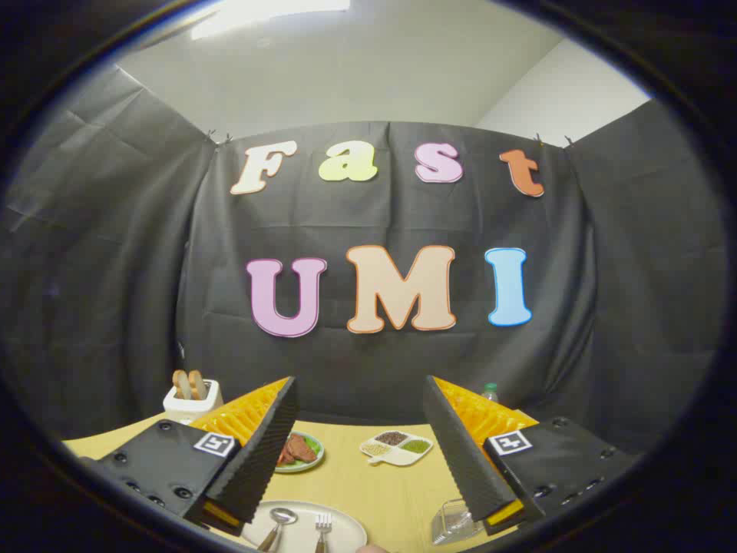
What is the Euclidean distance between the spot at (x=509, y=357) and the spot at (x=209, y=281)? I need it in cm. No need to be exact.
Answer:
Approx. 117 cm.
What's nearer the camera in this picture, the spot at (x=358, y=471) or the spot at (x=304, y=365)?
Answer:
The spot at (x=358, y=471).
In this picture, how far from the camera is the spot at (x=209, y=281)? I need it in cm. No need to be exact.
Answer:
Approx. 86 cm.
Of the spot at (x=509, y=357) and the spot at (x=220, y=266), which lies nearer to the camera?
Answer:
The spot at (x=509, y=357).
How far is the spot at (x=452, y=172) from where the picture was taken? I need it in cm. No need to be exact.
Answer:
Approx. 91 cm.
